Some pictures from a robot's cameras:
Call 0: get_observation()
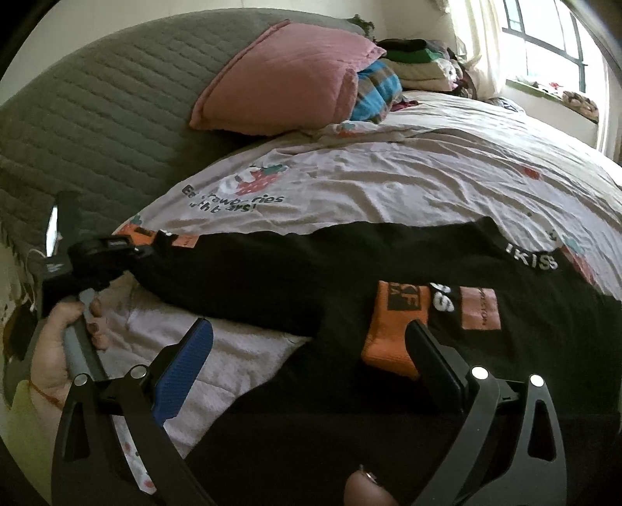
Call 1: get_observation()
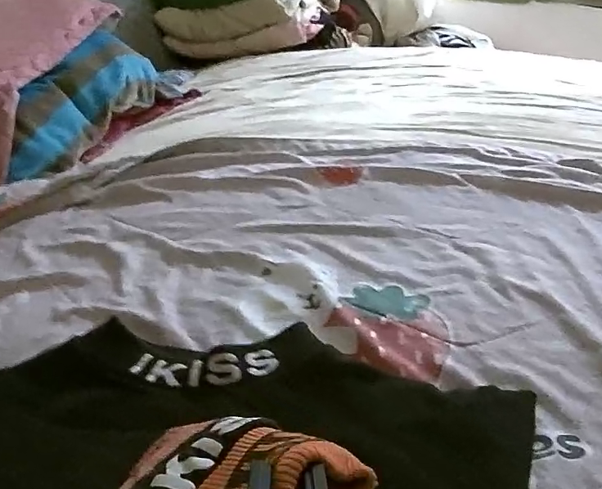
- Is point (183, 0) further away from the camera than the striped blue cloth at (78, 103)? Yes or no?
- yes
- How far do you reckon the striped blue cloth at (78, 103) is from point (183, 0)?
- They're about 1.091 meters apart.
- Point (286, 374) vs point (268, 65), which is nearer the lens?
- Point (286, 374) is nearer.
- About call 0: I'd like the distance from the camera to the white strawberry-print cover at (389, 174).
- Estimated at 0.367 meters.
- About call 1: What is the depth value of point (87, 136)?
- I'd say 0.734 meters.
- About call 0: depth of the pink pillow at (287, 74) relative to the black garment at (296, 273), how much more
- The gap is 0.219 meters.
